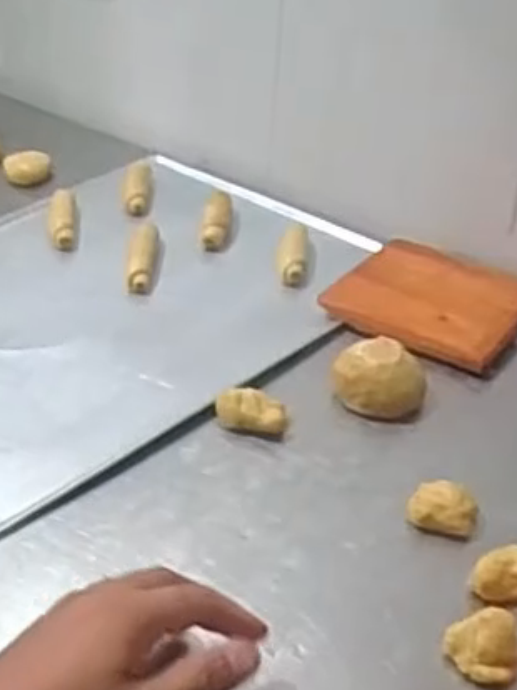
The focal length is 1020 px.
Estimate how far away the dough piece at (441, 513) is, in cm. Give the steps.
Endpoints: (405, 510), (478, 510)
Physical span ≈ 4.3 cm
Span in pixels = 478 − 405 = 73 px
Depth = focal length × physical span ÷ span in pixels = 1020 × 4.3 ÷ 73 = 60.1 cm
